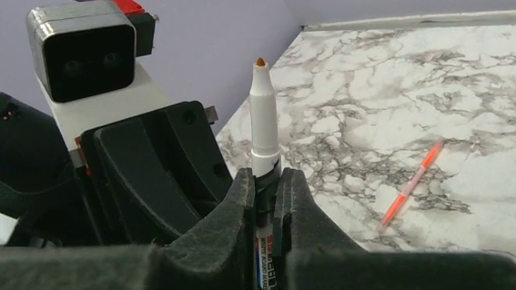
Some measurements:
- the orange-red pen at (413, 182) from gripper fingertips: 398 millimetres
